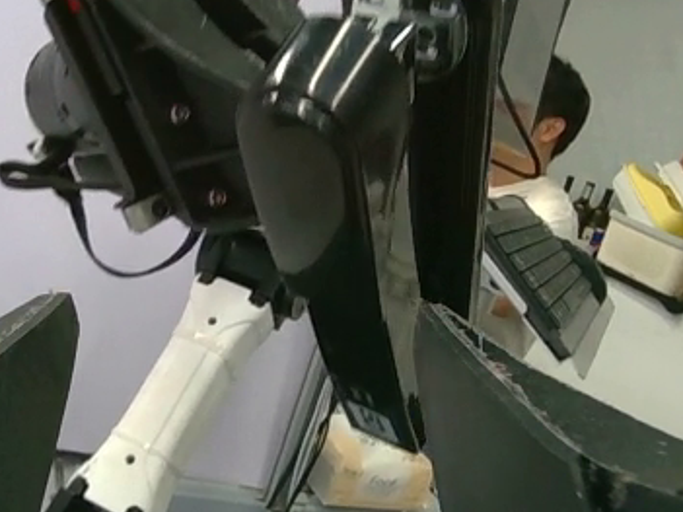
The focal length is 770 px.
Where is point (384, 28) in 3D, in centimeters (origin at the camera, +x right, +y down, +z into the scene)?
(0.9, -4.9, 16.5)

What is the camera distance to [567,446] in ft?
0.267

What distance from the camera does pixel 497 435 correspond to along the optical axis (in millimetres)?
95

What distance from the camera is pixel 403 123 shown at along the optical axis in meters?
0.152

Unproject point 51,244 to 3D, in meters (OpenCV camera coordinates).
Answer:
(-0.296, -0.012, 0.758)

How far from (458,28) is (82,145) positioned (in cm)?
19.4

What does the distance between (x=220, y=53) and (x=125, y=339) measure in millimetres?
654

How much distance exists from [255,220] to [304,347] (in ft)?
2.142

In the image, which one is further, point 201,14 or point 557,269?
point 557,269

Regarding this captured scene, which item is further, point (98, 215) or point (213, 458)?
point (213, 458)

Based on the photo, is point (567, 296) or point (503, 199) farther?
point (503, 199)

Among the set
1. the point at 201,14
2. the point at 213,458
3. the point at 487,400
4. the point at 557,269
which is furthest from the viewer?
the point at 213,458

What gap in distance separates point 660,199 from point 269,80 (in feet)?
9.092

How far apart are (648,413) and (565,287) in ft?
6.501

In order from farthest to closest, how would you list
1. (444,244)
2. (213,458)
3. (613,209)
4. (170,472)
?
(613,209)
(213,458)
(170,472)
(444,244)

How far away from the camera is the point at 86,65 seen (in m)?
0.233

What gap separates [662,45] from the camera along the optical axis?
123.11 inches

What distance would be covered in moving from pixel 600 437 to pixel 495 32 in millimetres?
109

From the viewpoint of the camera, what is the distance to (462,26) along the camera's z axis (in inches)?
6.59

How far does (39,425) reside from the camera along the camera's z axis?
4.94 inches

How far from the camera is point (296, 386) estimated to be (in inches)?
34.86

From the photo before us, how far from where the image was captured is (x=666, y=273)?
2.600 metres

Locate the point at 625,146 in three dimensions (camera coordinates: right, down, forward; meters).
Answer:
(1.133, -0.440, 3.173)
